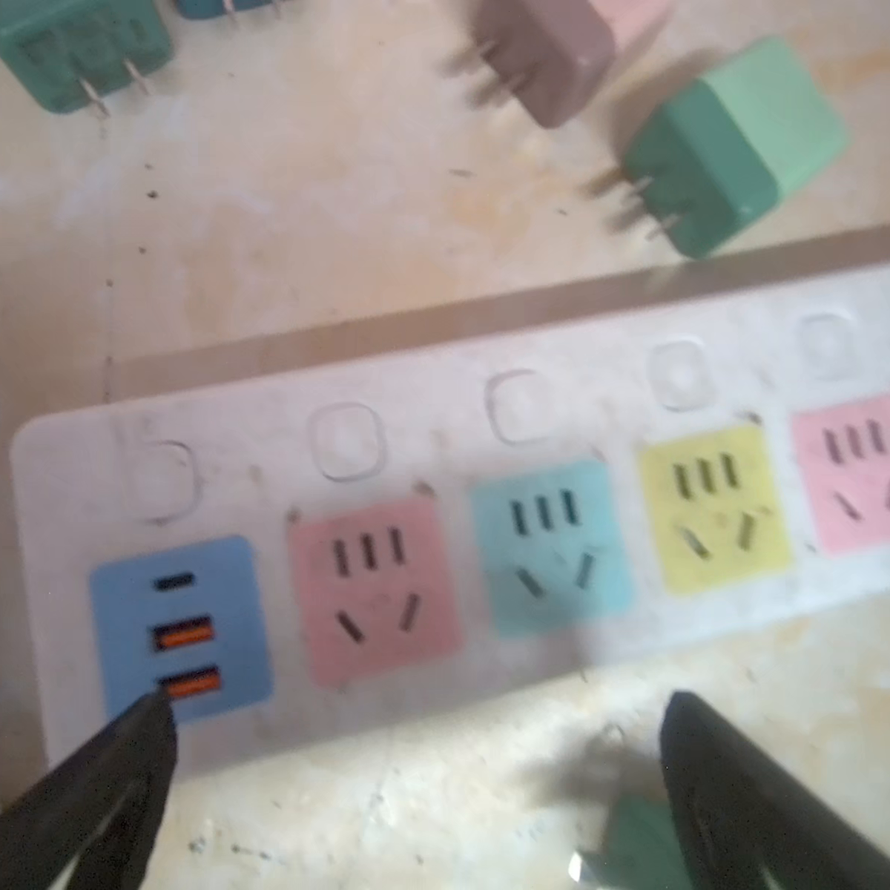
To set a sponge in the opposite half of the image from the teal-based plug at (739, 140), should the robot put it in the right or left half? left
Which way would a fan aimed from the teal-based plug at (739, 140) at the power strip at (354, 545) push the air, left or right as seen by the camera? left
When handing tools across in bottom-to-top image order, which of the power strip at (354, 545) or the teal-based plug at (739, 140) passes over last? the teal-based plug
